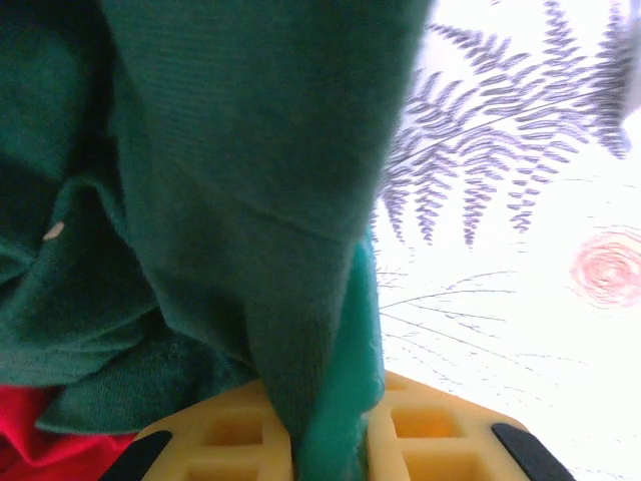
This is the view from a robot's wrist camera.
Q1. distance from camera to point (379, 393)? Tell me briefly.
A1. The image puts point (379, 393) at a depth of 0.067 m.

Q2. Estimate how far point (278, 244) lies from point (177, 423) in the physical scene. Answer in a sentence.
A2. Measured in 3D, the distance from point (177, 423) to point (278, 244) is 0.035 m.

Q3. Of point (177, 423) and point (611, 284), which one is farther from the camera? Answer in a sentence.
A3. Comparing how far point (611, 284) and point (177, 423) are from the camera, the farther is point (611, 284).

Q4. What distance separates point (436, 396) from point (379, 393)? Answer in a sentence.
A4. Measured in 3D, the distance from point (436, 396) to point (379, 393) is 0.014 m.

